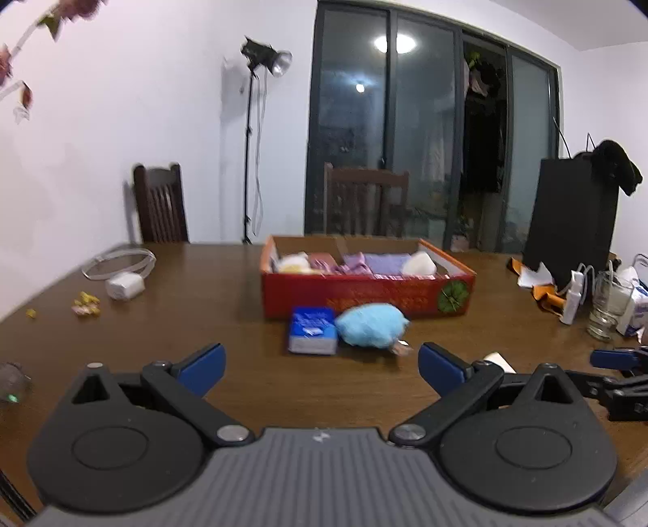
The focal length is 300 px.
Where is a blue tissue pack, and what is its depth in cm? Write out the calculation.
Pixel: (313, 328)
Endpoints: (289, 329), (336, 332)
Size in the image = √((336 − 289)² + (332 − 329)²) = 47 px
Actual size ≈ 5.6 cm
Distance from the camera = focal length × actual size / size in the image = 300 × 5.6 / 47 = 35.7 cm
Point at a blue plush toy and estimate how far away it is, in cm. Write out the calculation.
Pixel: (371, 324)
Endpoints: (335, 326), (407, 326)
Size in the image = 407 − 335 = 72 px
Actual size ≈ 9.0 cm
Distance from the camera = focal length × actual size / size in the image = 300 × 9.0 / 72 = 37.5 cm
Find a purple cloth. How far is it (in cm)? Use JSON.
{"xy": [383, 259], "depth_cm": 59.9}
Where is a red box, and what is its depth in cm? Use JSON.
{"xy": [365, 294], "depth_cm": 41.9}
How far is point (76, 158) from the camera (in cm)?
51.7
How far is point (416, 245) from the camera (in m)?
0.64
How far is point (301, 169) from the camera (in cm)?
200.4
